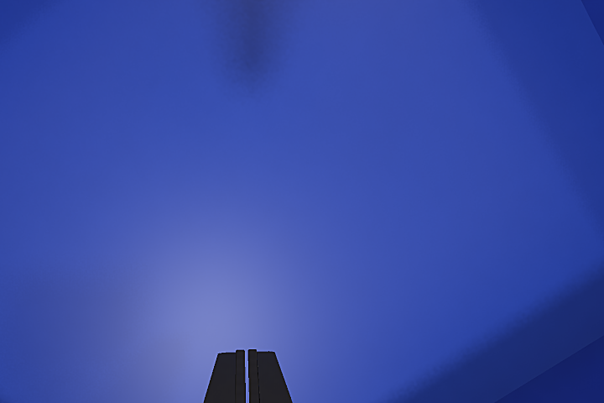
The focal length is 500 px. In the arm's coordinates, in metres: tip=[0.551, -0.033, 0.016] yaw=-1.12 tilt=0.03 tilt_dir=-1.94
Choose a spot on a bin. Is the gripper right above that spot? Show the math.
Bin: pixel (248, 199)
Spot straight below the gripper: (237, 226)
Offset right in the picture ≈ 0.005 m
Offset up in the picture ≈ 0.011 m
Picture right, in the arm's axes = (cos(yaw), sin(yaw)) = (cos(-1.12), sin(-1.12)) = (0.436, -0.900)
Picture up, in the arm's axes = (-sin(yaw), cos(yaw)) = (0.900, 0.436)
Move = offset right * picture right + offset up * picture up = 0.005 * (0.436, -0.900) + 0.011 * (0.900, 0.436) = (0.012, 0.000) m
New position = tip + move = (0.551, -0.033) + (0.012, 0.000) = (0.563, -0.033) m
Length of the move = sqrt(0.012^2 + 0.000^2) = 0.012 m
Lined up (within 0.02 m)? 0.012 < 0.02, so yes
